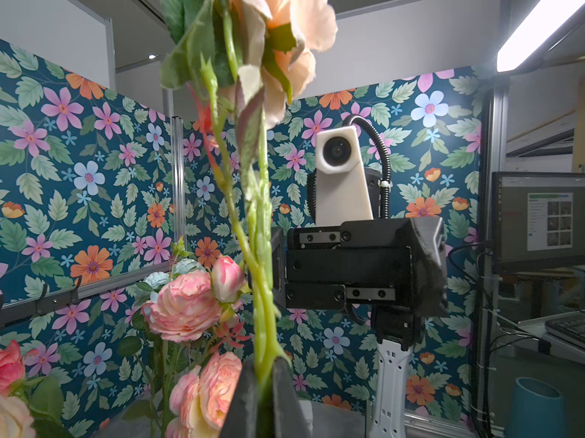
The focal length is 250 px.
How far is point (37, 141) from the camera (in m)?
0.605
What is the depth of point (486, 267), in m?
0.673
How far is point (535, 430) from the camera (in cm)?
53.5
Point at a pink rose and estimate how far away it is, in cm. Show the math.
Position in the image: (181, 311)
Endpoints: (172, 281), (192, 340)
Size in pixels = sqrt((192 - 172)**2 + (340 - 281)**2) = 62 px
Actual size ~ 4.8 cm
Depth = focal length * actual size / size in pixels = 250 * 4.8 / 62 = 19.4 cm
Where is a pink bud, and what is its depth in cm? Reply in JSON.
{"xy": [231, 281], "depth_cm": 18.5}
